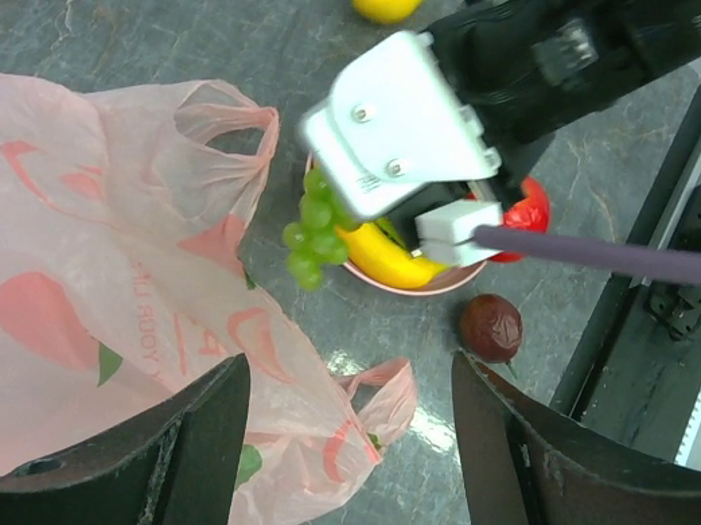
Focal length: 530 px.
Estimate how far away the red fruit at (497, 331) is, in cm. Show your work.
Actual span ≈ 5.5 cm
Edges: (463, 314), (520, 342)
Apparent span = √((520 - 463)² + (342 - 314)²) = 64 px
Distance = focal length × actual span / apparent span = 530 × 5.5 / 64 = 45.5 cm
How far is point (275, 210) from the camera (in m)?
0.486
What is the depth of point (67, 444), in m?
0.293
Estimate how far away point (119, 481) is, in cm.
6.8
